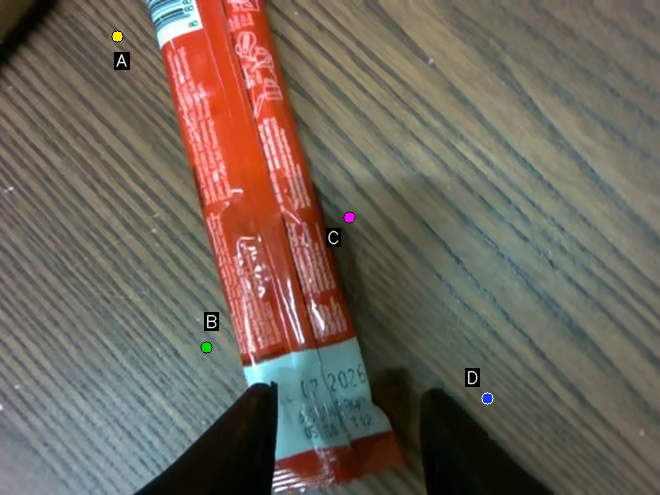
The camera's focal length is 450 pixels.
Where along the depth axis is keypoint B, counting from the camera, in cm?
11.9 cm.
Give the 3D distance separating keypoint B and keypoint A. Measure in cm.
8.9 cm.
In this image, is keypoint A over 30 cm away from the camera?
No.
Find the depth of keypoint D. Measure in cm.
11.0 cm.
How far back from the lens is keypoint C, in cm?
11.6 cm.
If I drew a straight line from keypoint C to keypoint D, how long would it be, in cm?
5.7 cm.
